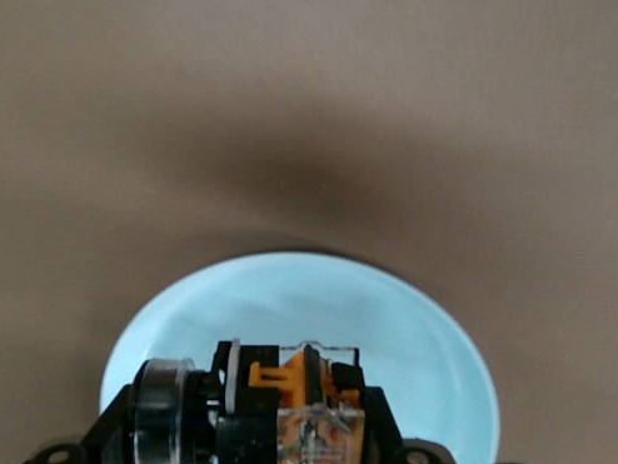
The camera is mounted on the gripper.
Give me the range from the camera to pixel (257, 111). Measure in cm. Number only. 19.8
Depth reading at the orange switch at pixel (285, 425), in cm? Number only. 12.9
is pixel (21, 173) nearer to camera compared to pixel (549, 443) Yes
What's the camera depth reading for pixel (473, 129), in cm? Number only. 19.8
So is pixel (562, 297) further from the camera than 17 cm, would you say? Yes
Is pixel (558, 181) more distant from the camera than 10 cm? Yes
